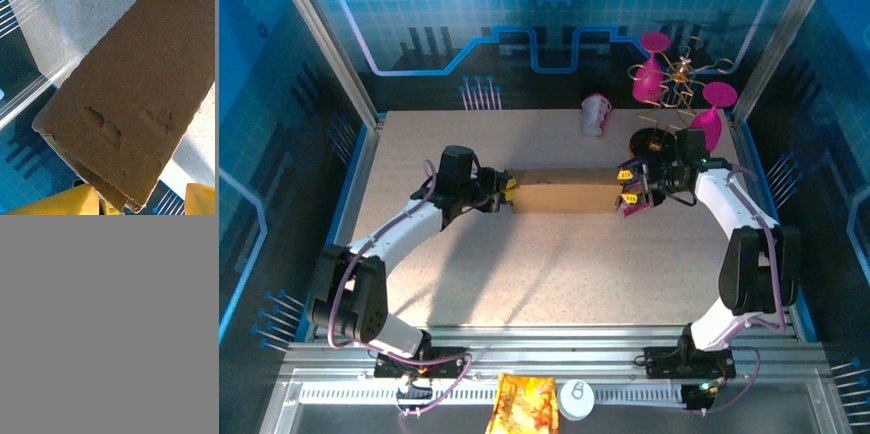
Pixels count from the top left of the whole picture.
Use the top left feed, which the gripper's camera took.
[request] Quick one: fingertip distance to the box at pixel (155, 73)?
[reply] It's 5.0 cm.
